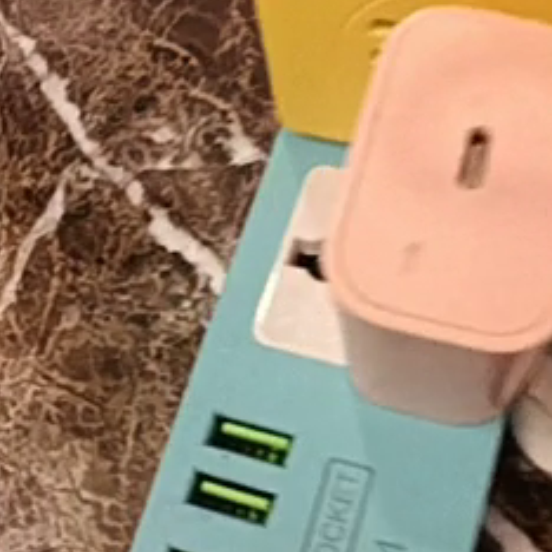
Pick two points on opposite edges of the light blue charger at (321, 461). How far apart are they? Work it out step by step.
True span ≈ 4.8 cm
Endpoints: (178, 414), (483, 516)
Apparent span = √((483 - 178)² + (516 - 414)²) = 322 px
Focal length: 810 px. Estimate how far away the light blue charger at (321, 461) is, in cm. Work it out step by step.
Depth = focal length × true span / apparent span = 810 × 4.8 / 322 = 12.1 cm
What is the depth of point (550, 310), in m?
0.081
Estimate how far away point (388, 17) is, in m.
0.103
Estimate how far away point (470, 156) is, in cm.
8.9
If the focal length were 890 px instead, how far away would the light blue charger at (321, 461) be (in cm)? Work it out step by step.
Depth = focal length × true span / apparent span = 890 × 4.8 / 322 = 13.3 cm
